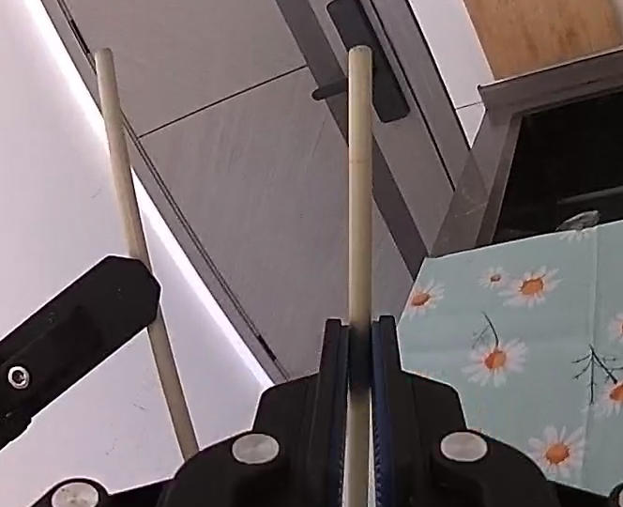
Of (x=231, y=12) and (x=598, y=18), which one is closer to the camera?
(x=598, y=18)

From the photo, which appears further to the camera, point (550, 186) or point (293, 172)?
point (293, 172)

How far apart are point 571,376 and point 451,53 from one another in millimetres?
772

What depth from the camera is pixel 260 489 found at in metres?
0.077

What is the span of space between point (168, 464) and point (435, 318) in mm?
1288

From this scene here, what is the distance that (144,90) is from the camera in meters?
1.427

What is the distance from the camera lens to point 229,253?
5.455 feet

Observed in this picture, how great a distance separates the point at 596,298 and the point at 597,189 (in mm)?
548

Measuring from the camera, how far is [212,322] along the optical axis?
6.060ft

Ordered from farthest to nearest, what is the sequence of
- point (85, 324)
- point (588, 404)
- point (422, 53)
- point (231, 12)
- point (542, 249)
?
point (231, 12), point (422, 53), point (542, 249), point (588, 404), point (85, 324)

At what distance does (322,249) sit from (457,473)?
1.438 metres

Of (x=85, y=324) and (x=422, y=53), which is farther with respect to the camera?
(x=422, y=53)

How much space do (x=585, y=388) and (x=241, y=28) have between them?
1063 millimetres

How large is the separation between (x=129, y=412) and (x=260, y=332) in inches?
19.71

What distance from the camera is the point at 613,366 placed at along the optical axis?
43.5cm

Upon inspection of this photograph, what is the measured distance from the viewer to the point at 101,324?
5.09 inches

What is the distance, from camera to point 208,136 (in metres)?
1.434

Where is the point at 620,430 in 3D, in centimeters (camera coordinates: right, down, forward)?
(23.2, 14.2, 38.2)

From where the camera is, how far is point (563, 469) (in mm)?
384

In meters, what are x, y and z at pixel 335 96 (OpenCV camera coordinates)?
(0.050, -0.341, 1.221)

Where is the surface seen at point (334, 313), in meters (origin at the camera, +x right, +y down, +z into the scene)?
(0.064, 0.170, 1.640)

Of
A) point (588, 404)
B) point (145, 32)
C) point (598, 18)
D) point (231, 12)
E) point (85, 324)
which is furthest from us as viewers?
point (145, 32)

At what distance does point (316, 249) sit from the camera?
152.0 centimetres
